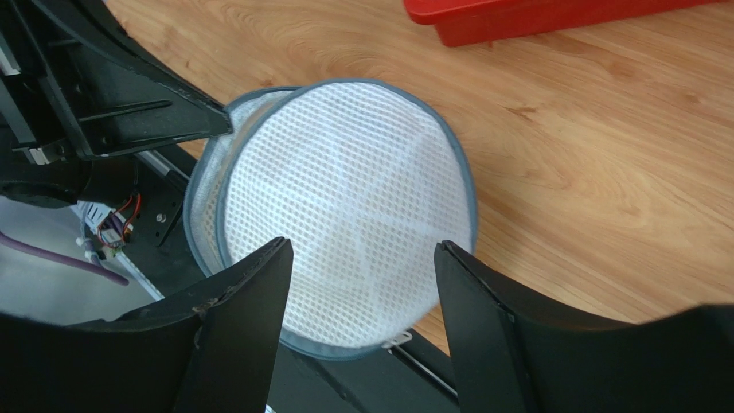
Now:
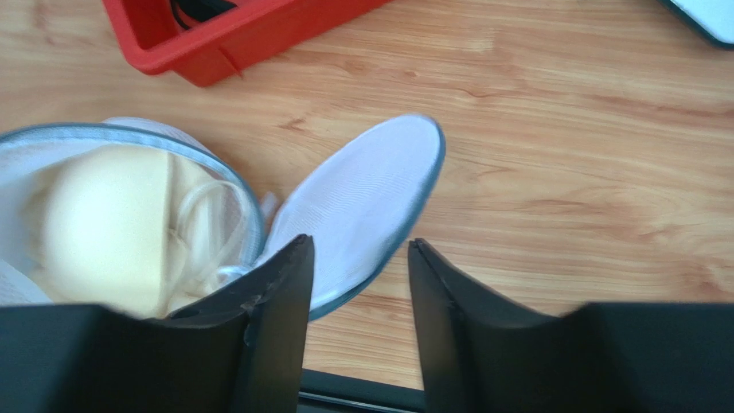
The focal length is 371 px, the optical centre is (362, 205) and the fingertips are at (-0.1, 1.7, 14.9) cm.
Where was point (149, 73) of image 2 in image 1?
[418, 22]
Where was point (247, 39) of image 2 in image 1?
[514, 11]
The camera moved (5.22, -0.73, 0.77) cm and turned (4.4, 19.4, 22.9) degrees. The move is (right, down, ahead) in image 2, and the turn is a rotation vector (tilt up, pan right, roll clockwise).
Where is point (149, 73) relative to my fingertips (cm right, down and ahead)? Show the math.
Match in image 1: (418, 22)
Lens distortion: small
With the camera's turn undone = (418, 22) rotated by (-4.4, -19.4, -22.9) degrees = (224, 67)
Parallax in x = 224 - 149 = 75 px
Pixels from centre = 224 - 362 = -138 px
Depth = (focal length * move right - pixels from centre * move ahead) / parallax = (371 * 5.22 - (-138) * 0.77) / 75 = (1936.62 - (-106.26)) / 75 = 2042.88 / 75 = 27.2 cm
Right of the camera ~ -15.7 cm
Down from the camera ~ -9.8 cm
From the fingertips = (right, down, depth) - fingertips = (-15.7, -9.8, 27.2) - (-0.1, 1.7, 14.9) = (-15.6, -11.5, 12.3) cm
Would closing now pinch that exact spot? no
